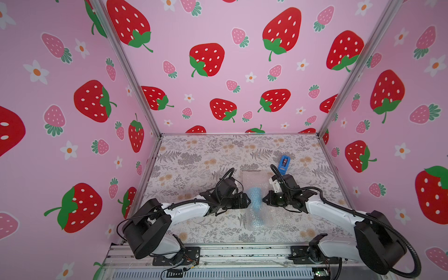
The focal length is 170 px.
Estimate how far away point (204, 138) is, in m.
1.223
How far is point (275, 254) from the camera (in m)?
0.770
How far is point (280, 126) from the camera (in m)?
1.231
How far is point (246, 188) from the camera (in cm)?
89.2
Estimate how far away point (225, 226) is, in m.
0.842
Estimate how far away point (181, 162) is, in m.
1.085
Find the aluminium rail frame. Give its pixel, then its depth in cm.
(224, 255), 77.0 cm
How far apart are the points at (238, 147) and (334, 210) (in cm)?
72.2
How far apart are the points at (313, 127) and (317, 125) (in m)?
0.029
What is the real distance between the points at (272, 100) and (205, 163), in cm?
58.0
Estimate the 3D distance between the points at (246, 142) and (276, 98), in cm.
34.5
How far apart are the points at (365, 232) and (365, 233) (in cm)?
5.5
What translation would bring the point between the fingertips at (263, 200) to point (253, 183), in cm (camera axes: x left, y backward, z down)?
4.6, -2.6, -7.9
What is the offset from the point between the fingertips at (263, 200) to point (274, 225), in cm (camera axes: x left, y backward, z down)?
-5.1, 3.1, 11.5
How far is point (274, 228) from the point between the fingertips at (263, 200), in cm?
14.0
